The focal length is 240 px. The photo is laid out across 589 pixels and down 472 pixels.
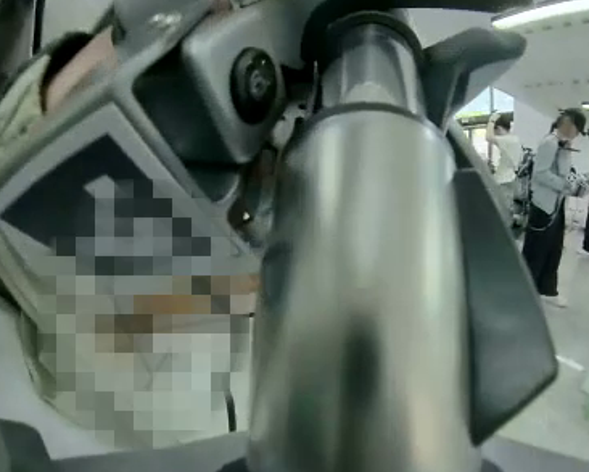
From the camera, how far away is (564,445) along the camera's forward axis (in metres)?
0.320

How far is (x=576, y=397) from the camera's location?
464 millimetres

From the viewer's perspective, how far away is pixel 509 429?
51.5 cm

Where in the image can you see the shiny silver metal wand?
[366, 297]

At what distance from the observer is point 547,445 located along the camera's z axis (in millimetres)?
363
